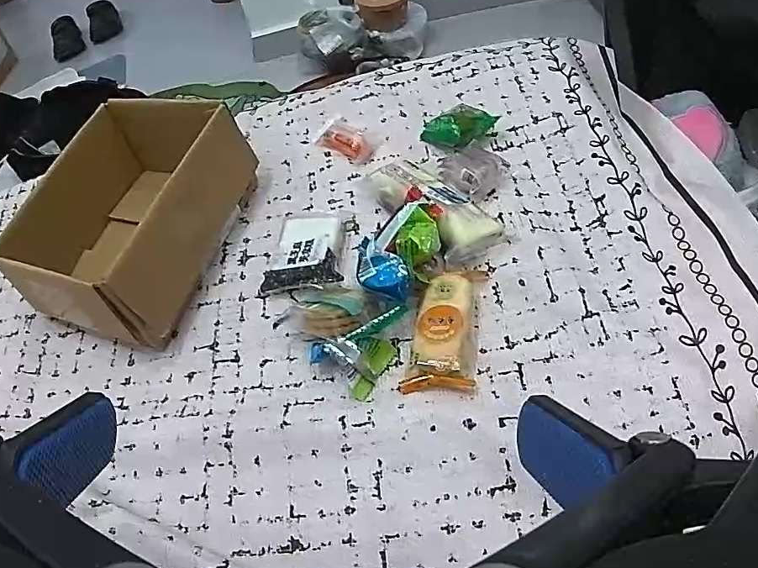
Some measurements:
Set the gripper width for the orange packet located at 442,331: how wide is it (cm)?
around 4.1cm
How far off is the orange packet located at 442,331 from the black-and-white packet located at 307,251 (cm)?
around 12.9cm
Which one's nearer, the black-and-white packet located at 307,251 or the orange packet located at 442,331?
the orange packet
